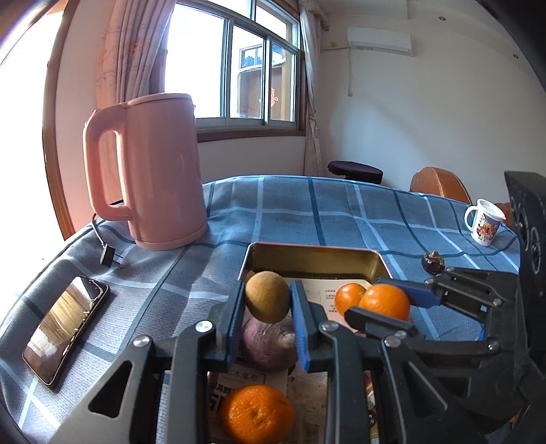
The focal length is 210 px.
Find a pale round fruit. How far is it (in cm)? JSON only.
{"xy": [266, 290], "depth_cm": 10.5}
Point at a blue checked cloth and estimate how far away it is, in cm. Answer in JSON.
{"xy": [162, 292], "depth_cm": 20.4}
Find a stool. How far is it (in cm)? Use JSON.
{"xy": [353, 171], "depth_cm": 188.6}
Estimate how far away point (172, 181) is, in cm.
27.0
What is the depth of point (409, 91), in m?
1.529
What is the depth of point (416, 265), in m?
0.260
